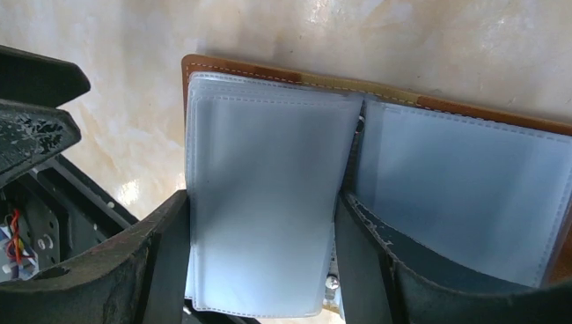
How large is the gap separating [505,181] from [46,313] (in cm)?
11.4

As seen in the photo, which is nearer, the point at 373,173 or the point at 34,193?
the point at 373,173

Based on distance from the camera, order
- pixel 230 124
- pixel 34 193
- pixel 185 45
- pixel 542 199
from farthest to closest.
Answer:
1. pixel 34 193
2. pixel 185 45
3. pixel 230 124
4. pixel 542 199

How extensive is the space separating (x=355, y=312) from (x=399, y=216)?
0.037 meters

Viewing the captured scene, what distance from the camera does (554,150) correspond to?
4.13 inches

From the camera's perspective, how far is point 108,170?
250 mm

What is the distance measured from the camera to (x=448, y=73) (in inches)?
4.70

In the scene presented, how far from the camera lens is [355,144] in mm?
131

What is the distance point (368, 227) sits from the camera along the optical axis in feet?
0.344

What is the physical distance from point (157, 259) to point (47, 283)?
3.1 cm

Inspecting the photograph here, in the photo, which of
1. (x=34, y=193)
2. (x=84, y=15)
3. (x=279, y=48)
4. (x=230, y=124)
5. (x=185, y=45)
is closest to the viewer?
(x=230, y=124)

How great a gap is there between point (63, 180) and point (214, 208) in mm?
216

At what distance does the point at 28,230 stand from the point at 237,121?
0.306 meters

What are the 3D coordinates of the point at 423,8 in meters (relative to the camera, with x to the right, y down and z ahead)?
(0.043, -0.048, 0.117)

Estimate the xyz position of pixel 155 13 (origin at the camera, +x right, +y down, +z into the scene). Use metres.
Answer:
(-0.064, -0.073, 0.182)

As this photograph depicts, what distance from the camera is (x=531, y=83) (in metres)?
0.108

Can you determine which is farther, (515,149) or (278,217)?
(278,217)

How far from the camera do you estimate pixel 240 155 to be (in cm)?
13.2

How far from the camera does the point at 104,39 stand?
0.687 ft

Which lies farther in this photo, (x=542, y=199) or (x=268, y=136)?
(x=268, y=136)

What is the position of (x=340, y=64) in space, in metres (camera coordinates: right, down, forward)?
(0.020, -0.035, 0.138)

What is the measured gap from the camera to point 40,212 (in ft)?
1.013

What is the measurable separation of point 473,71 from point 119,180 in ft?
0.706
